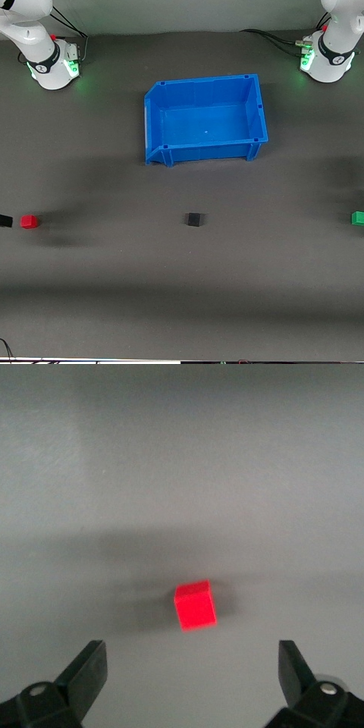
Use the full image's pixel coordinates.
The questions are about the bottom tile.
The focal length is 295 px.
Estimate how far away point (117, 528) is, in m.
0.29
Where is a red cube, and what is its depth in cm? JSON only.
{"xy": [195, 606], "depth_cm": 27.3}
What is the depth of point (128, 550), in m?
0.30
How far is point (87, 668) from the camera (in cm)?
12.8
